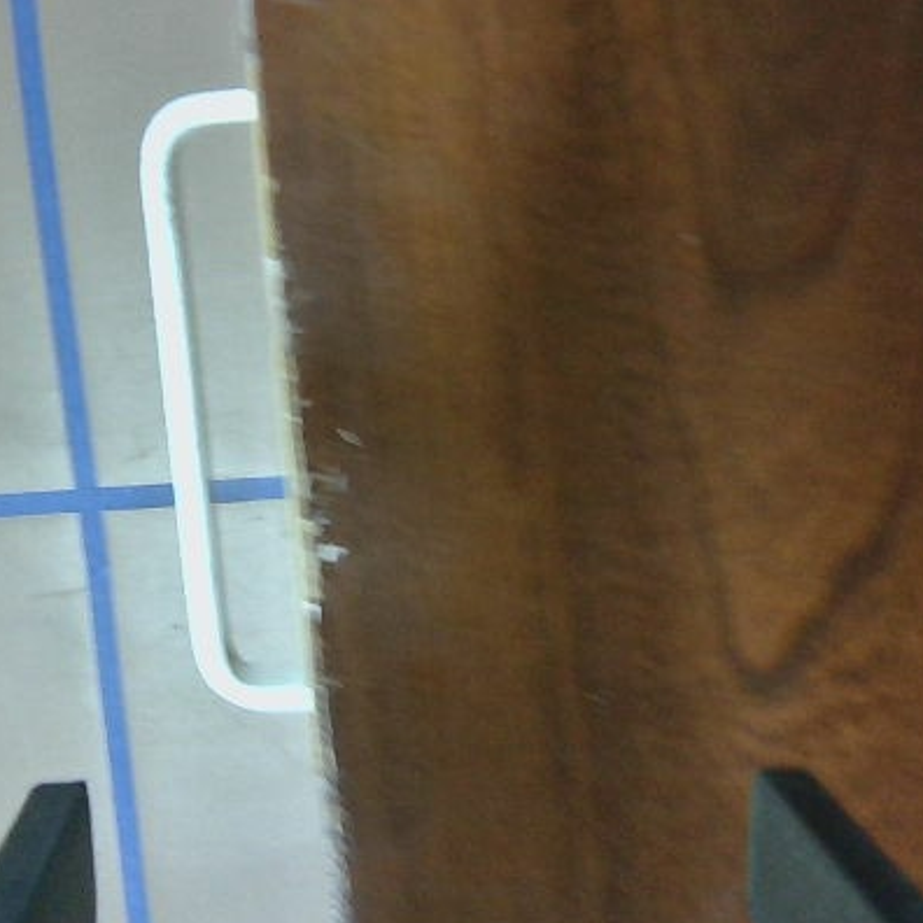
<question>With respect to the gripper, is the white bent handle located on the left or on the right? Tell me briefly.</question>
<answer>Left, no doubt.</answer>
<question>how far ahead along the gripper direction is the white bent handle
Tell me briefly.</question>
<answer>Around 11.2 inches to go.</answer>
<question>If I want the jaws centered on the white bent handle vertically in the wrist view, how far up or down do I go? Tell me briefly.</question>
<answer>Just 5.8 inches up.</answer>
